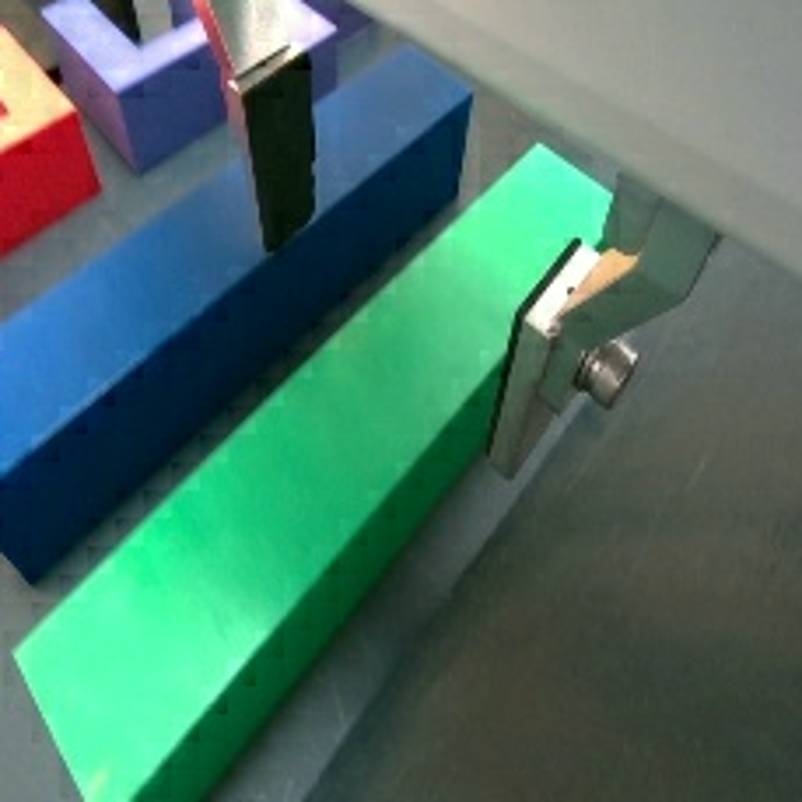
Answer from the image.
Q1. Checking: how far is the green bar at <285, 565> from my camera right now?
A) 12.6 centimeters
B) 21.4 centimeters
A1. A

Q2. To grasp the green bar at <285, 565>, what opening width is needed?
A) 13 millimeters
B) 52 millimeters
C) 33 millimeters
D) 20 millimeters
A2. B

